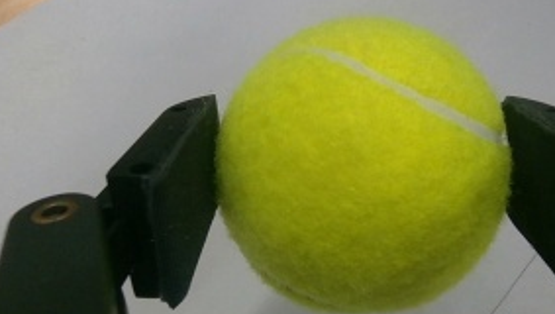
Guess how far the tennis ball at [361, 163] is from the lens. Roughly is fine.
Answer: 0.06 m or so.
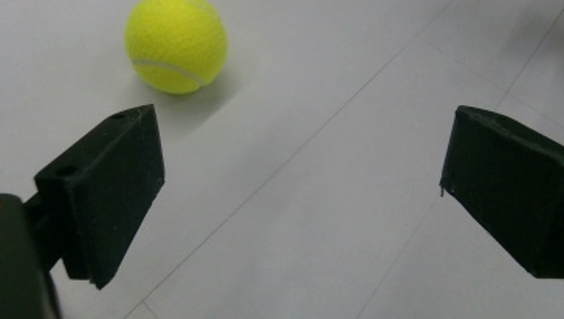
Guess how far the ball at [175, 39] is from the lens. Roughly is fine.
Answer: 0.20 m or so.
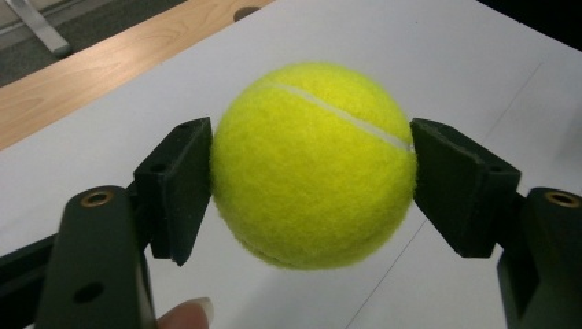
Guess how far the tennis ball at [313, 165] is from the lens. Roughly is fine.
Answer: 0.07 m or so.
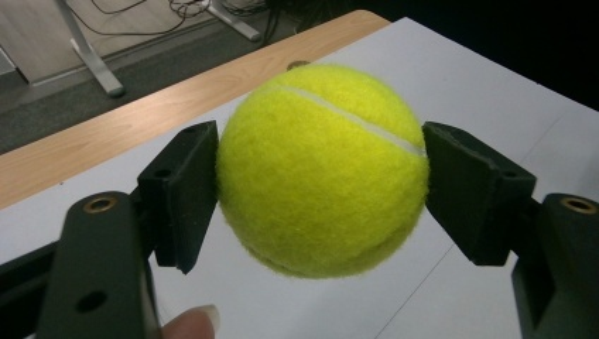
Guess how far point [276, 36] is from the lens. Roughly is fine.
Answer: 1.79 m or so.
